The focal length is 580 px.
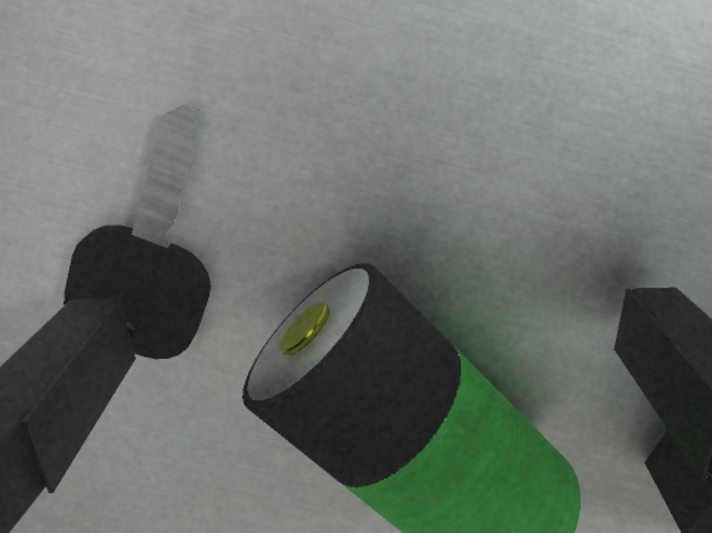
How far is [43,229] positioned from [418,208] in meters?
0.073

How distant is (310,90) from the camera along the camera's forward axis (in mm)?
100

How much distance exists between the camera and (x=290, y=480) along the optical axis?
0.142 meters

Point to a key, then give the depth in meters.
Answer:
(148, 254), 0.113 meters

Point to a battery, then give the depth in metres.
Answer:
(415, 433), 0.093 metres

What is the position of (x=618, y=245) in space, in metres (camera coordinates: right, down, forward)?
(0.051, -0.004, 0.110)

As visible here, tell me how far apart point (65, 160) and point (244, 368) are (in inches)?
2.15

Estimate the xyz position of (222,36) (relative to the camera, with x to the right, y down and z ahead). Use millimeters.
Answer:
(-22, -38, 97)

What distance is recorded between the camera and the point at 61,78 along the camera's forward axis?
101 millimetres

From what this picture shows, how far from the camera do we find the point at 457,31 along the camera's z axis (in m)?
0.094

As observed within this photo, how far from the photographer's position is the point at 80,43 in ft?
0.323

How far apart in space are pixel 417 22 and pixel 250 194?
0.043 metres

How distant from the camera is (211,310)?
12.1 cm

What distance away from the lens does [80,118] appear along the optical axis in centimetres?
10.4

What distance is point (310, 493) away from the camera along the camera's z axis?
0.472 ft

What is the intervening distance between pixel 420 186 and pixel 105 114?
0.189ft
